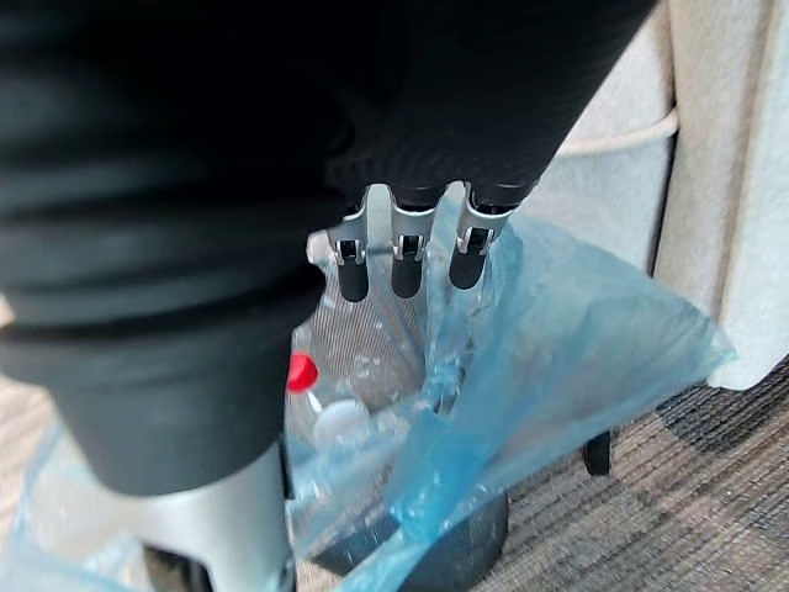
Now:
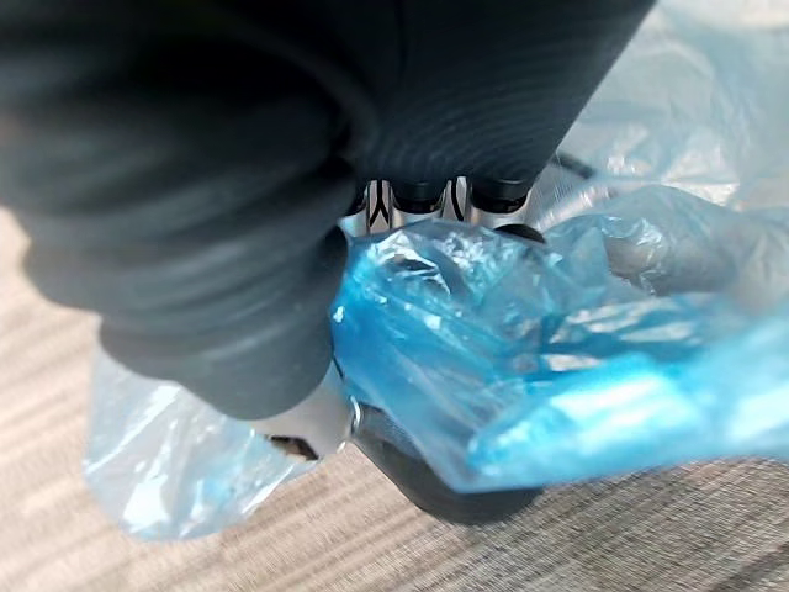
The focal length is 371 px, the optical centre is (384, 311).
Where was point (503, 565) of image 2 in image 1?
out of view
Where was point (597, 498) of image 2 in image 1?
[567, 588]
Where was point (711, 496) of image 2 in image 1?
[685, 577]
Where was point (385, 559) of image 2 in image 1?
out of view
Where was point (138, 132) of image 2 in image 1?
on the gripper
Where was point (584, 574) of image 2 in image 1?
out of view
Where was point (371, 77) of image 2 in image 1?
on the gripper
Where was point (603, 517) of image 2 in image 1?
out of view
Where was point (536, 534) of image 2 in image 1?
out of view
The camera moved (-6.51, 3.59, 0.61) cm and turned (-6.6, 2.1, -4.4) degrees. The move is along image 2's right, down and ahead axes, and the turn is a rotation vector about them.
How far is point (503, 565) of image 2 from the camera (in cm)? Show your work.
Same point in image 1: out of view, so can't triangulate
Depth: about 31.2 cm
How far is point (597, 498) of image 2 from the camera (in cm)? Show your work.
Same point in image 1: (567, 588)
Lens distortion: small
Corrected for the turn = (567, 588) rotated by (6.6, -2.1, 4.4) degrees = (519, 534)
Parallax in x = 519 - 597 = -78 px
Pixels from centre = 519 - 384 = 135 px
Depth = (focal length * move right - pixels from centre * move ahead) / parallax = (371 * (-6.51) - 135 * 0.61) / (-78) = (-2415.21 - 82.35) / (-78) = -2497.56 / (-78) = 32.0 cm
